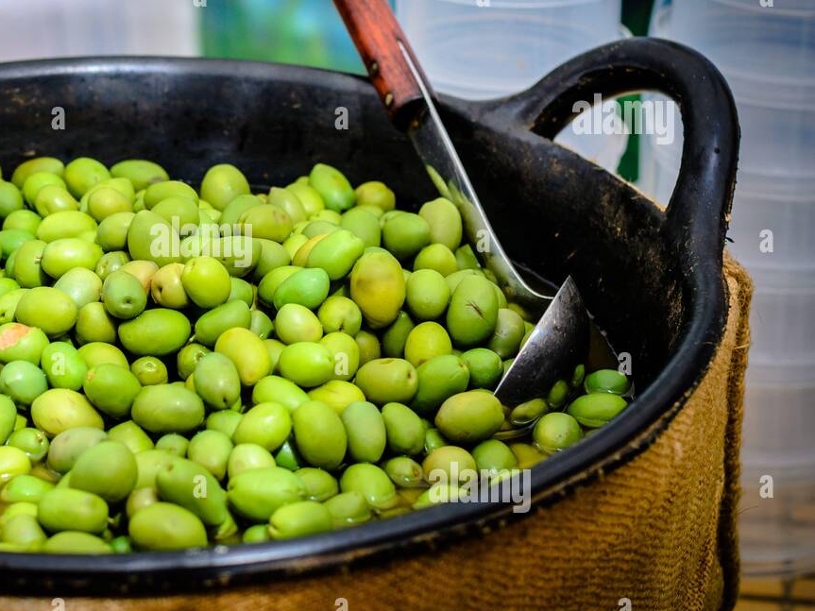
camera-to-pot handle located at 693,110 distance (m) ... 0.635
distance from the pot handle located at 693,110 to the spot at pixel 76,35 (m) ... 0.495
proximity winner the metal serving spoon located at 439,153 vs the clear plastic cup located at 497,36 ... metal serving spoon
the pile of green olives located at 139,363 camera depth (m) ... 0.652
the spot at pixel 89,290 depth (m) ... 0.673
